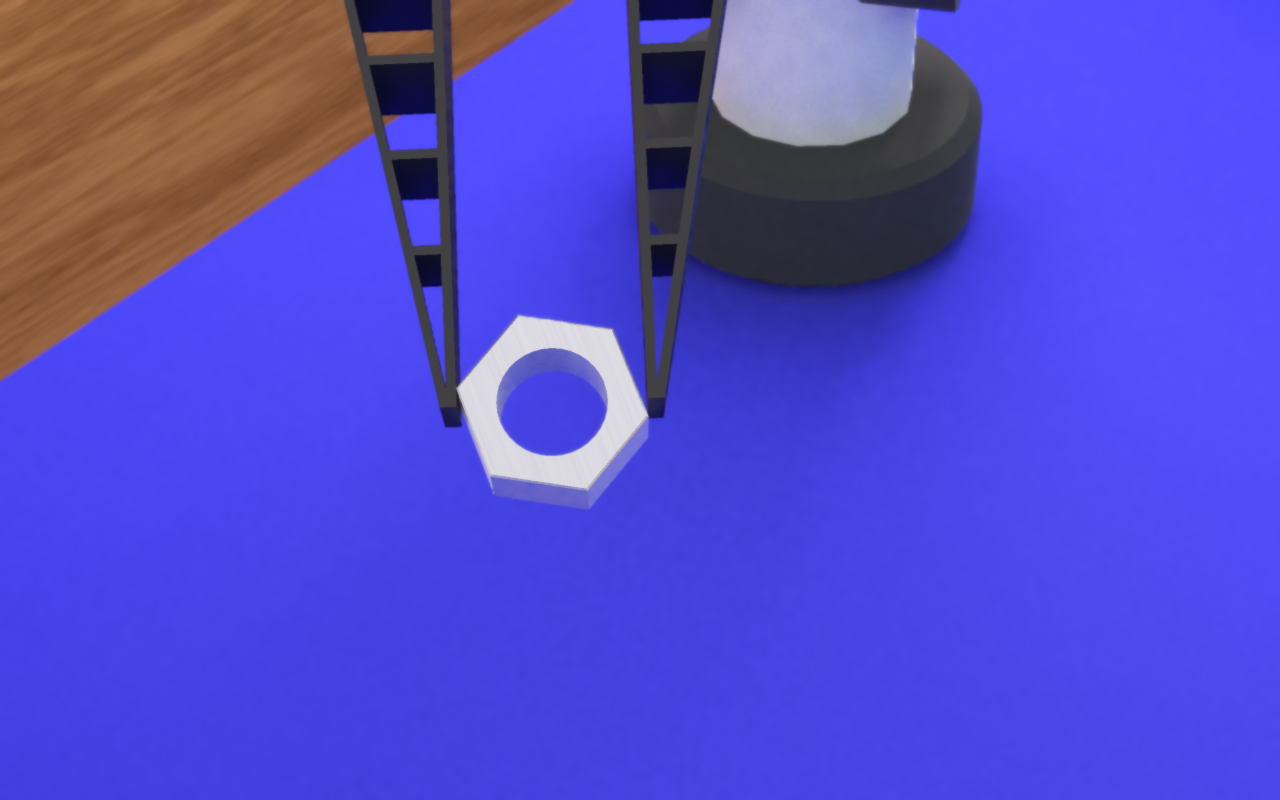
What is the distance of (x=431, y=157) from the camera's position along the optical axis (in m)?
0.413

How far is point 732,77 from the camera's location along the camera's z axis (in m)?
0.708

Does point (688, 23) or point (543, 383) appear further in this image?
point (688, 23)

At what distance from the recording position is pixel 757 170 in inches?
27.51

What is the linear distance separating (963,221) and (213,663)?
0.248 meters

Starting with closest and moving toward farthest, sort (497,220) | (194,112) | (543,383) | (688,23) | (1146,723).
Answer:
(1146,723) < (543,383) < (497,220) < (688,23) < (194,112)

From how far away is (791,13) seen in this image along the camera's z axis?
2.244ft

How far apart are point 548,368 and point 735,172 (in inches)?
11.36

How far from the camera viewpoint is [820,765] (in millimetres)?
583

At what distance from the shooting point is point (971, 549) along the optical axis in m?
0.637

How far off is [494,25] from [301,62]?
0.144m

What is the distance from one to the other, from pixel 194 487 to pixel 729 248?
0.516 feet

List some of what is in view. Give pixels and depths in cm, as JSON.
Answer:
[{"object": "nut", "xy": [538, 355], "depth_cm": 41.1}]

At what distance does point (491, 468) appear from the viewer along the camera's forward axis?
1.323ft

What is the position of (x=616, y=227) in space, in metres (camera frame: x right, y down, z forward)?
(-0.006, -0.048, 0.739)

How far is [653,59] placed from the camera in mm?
418

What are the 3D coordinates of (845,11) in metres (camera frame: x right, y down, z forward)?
(0.052, -0.099, 0.683)

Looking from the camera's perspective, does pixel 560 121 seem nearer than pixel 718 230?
No
